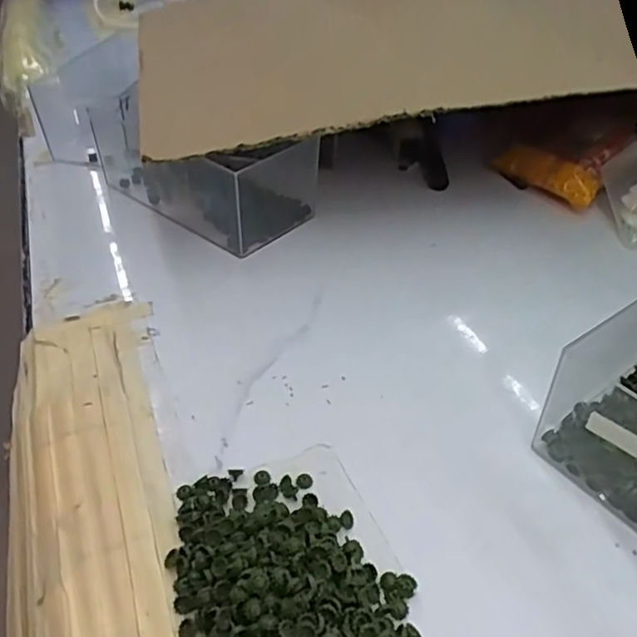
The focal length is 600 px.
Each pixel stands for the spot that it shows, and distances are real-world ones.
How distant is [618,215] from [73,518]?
449mm

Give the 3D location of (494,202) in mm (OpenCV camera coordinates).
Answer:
(153, -101, 522)

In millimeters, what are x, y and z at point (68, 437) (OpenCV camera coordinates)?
(-130, 62, 312)

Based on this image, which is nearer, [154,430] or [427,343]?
[154,430]

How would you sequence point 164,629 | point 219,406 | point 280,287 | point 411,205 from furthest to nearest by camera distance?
point 411,205 > point 280,287 > point 219,406 > point 164,629

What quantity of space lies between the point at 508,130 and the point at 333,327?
29.0cm

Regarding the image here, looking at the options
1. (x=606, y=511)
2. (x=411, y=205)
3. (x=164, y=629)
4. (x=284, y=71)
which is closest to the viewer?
(x=164, y=629)

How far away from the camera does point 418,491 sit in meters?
0.298

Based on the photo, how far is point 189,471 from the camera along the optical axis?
30.4cm

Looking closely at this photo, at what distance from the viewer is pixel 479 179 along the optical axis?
55.2 centimetres

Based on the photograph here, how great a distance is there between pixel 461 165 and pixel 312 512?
398mm

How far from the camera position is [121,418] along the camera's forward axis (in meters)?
0.327

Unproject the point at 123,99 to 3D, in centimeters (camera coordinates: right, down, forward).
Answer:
(-15.8, -17.8, 48.7)

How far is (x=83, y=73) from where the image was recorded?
640mm

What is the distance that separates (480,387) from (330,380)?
3.47 inches

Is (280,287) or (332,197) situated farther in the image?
(332,197)

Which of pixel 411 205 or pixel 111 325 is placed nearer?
pixel 111 325

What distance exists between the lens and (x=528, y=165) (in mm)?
537

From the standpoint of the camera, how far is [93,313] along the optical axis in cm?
39.5

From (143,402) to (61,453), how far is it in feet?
0.167

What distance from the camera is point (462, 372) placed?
36.2cm

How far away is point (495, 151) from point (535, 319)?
21.9cm

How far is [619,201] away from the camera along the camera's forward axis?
0.500m
